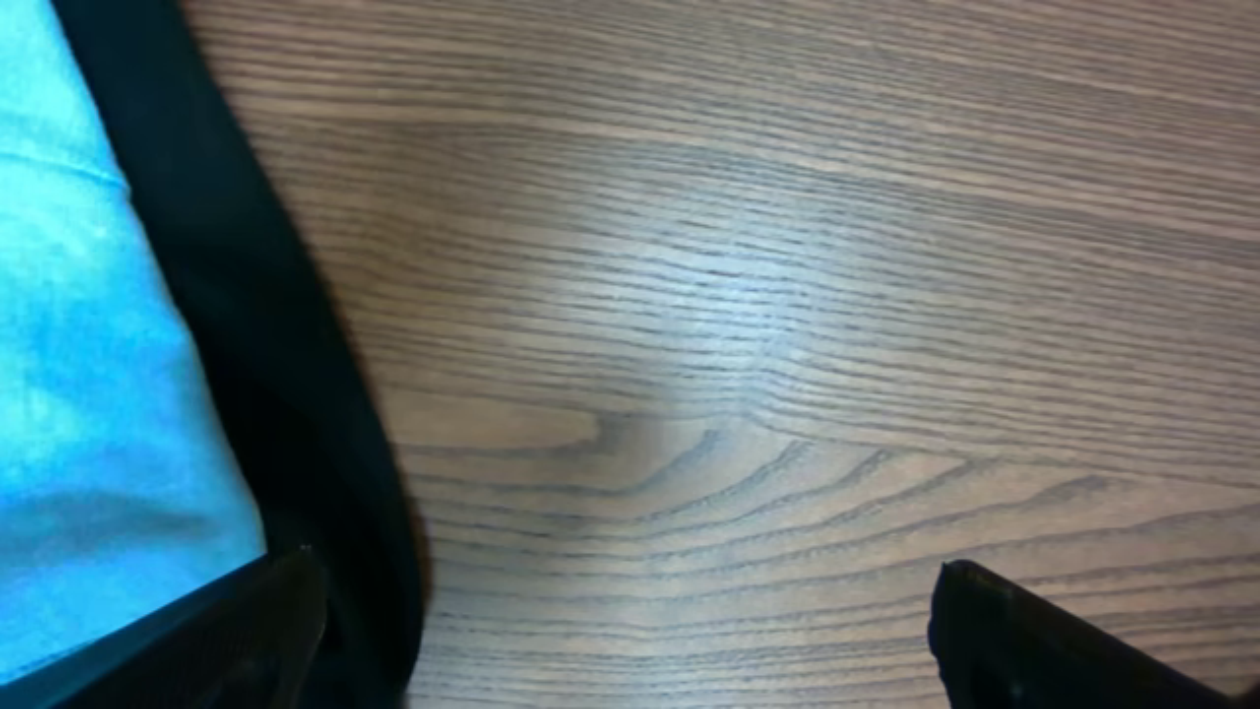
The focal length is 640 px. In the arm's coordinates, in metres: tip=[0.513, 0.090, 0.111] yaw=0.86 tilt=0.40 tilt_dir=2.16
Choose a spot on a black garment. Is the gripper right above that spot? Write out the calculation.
Black garment: pixel (247, 288)
Spot straight below the gripper: (589, 435)
Error right in the picture: about -0.099 m
Error up in the picture: about 0.046 m
Picture right, in the arm's axes = (cos(yaw), sin(yaw)) = (cos(0.86), sin(0.86)) = (0.652, 0.758)
Picture up, in the arm's axes = (-sin(yaw), cos(yaw)) = (-0.758, 0.652)
Move = error right * picture right + error up * picture up = -0.099 * (0.652, 0.758) + 0.046 * (-0.758, 0.652) = (-0.099, -0.045) m
New position = tip + move = (0.513, 0.090) + (-0.099, -0.045) = (0.414, 0.045) m
Distance to move = sqrt((-0.099)^2 + (-0.045)^2) = 0.109 m
Lined up (within 0.02 m)? 0.109 >= 0.02, so no
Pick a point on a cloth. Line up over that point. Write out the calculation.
Cloth: pixel (128, 513)
Spot straight below the gripper: (589, 435)
Error right in the picture: about -0.119 m
Error up in the picture: about -0.012 m
Picture right, in the arm's axes = (cos(yaw), sin(yaw)) = (cos(0.86), sin(0.86)) = (0.652, 0.758)
Picture up, in the arm's axes = (-sin(yaw), cos(yaw)) = (-0.758, 0.652)
Move = error right * picture right + error up * picture up = -0.119 * (0.652, 0.758) + (-0.012) * (-0.758, 0.652) = (-0.068, -0.098) m
New position = tip + move = (0.513, 0.090) + (-0.068, -0.098) = (0.445, -0.008) m
Distance to move = sqrt((-0.068)^2 + (-0.098)^2) = 0.119 m
Already lined up (within 0.02 m)? 0.119 >= 0.02, so no
